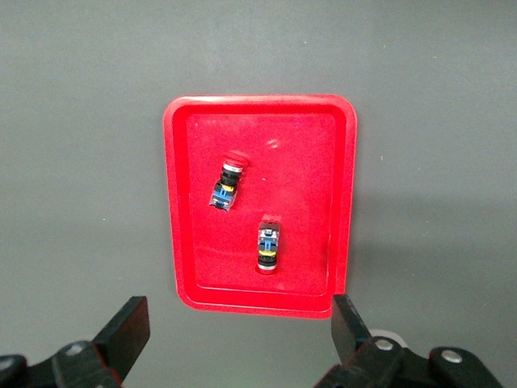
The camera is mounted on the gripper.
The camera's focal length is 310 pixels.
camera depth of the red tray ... 445 millimetres
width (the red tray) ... 268 millimetres
